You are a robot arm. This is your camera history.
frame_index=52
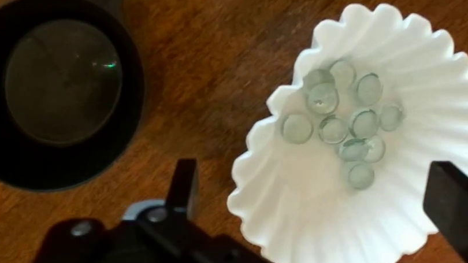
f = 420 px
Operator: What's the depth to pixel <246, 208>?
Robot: 23cm.
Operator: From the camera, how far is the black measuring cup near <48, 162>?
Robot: 22cm.
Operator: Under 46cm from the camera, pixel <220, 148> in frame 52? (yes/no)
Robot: Yes.
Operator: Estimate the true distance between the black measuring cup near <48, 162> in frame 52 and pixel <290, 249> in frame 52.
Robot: 14cm.
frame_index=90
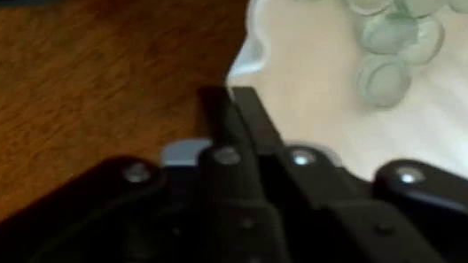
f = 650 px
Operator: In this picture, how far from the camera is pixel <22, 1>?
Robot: 14cm.
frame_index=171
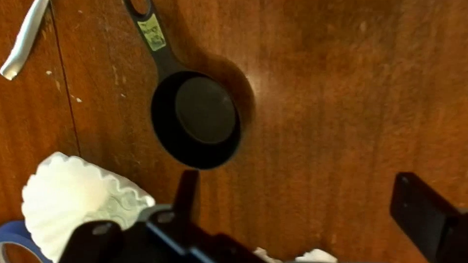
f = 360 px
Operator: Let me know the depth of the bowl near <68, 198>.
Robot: 38cm.
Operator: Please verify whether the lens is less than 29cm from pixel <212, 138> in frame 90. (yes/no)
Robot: Yes.
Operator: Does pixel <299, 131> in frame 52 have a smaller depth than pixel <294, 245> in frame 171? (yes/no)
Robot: Yes.
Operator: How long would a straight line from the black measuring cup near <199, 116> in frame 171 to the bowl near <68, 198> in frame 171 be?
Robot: 17cm.
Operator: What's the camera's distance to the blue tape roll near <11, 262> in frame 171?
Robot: 47cm.
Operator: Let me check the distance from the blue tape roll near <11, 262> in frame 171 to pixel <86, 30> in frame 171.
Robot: 34cm.
